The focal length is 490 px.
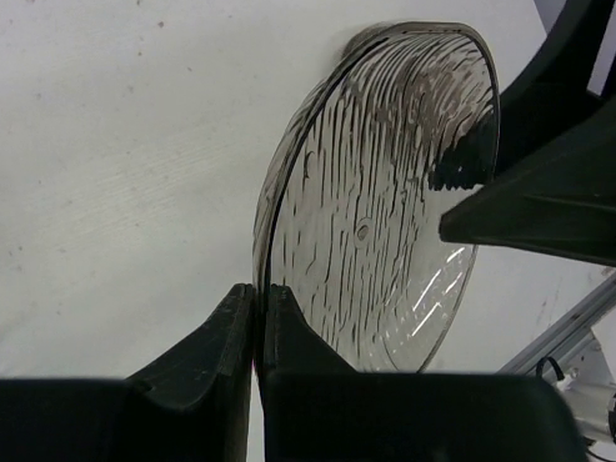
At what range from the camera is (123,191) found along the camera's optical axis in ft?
1.334

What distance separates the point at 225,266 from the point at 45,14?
259 mm

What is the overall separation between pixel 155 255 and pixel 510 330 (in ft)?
1.430

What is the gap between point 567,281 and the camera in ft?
2.186

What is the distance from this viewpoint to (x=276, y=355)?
8.9cm

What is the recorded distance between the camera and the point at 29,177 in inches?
14.67

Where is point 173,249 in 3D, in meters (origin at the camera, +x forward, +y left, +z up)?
(0.421, 0.118, -0.016)

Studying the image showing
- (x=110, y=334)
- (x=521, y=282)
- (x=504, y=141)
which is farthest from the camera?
(x=521, y=282)

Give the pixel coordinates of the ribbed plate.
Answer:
(376, 186)

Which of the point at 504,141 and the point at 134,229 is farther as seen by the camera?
the point at 134,229

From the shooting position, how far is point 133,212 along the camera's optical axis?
40.9cm

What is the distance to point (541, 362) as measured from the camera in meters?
0.603

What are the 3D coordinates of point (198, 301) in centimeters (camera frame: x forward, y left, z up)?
(42.7, 9.8, -6.3)

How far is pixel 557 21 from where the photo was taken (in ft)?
0.786

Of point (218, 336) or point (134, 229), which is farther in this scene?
point (134, 229)

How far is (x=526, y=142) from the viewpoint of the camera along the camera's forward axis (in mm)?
248

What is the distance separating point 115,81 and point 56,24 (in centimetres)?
6.4
